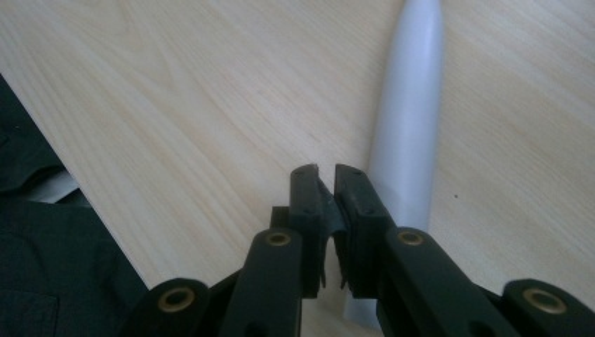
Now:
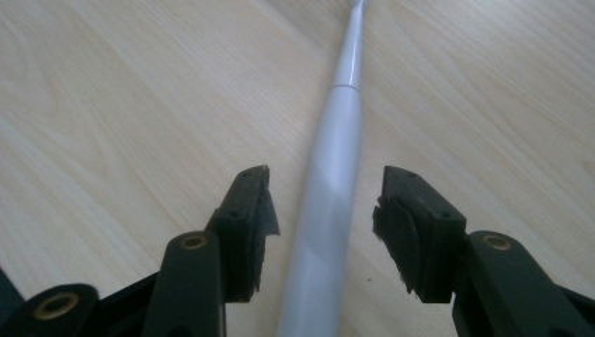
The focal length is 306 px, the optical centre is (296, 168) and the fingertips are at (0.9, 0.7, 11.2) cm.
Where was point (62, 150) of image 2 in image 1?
[130, 65]
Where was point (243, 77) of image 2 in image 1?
out of view
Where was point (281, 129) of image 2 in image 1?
[351, 47]
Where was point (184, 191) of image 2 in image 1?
[250, 103]
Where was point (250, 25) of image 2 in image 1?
out of view
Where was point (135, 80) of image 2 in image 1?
[202, 3]
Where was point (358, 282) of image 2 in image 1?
[445, 200]
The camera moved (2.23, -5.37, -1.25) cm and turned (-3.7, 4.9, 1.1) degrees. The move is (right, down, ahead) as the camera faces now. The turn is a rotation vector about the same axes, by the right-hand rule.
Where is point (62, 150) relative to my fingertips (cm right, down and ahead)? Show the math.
Same point in image 1: (130, 65)
Lens distortion: small
Without the rotation = (130, 65) rotated by (3.7, -4.9, -1.1) degrees = (87, 40)
Parallax in y = 40 - 150 = -110 px
Pixels from centre = 40 - 168 = -128 px
Depth = (focal length × move down - pixels from centre × move ahead) / parallax = (306 × (-5.37) - (-128) × (-1.25)) / (-110) = (-1643.22 - 160) / (-110) = -1803.22 / (-110) = 16.4 cm
Right of the camera ≈ -12.7 cm
Down from the camera ≈ -0.9 cm
Offset = (right, down, depth) - fingertips = (-12.7, -0.9, 16.4) - (0.9, 0.7, 11.2) = (-13.6, -1.6, 5.2) cm
If I closed now, would that point be between the fingertips? no
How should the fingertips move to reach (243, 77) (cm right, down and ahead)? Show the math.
Same point in image 1: out of view, so can't triangulate
Depth by eye ≈ 17.7 cm
Right of the camera = (x - centre x) × depth / focal length = (243 - 296) × 17.7 / 306 = -3.1 cm
Down from the camera = (y - centre y) × depth / focal length = (77 - 168) × 17.7 / 306 = -5.3 cm
Offset = (right, down, depth) - fingertips = (-3.1, -5.3, 17.7) - (0.9, 0.7, 11.2) = (-4.0, -6.0, 6.5) cm
If I closed now, would that point be between the fingertips? no
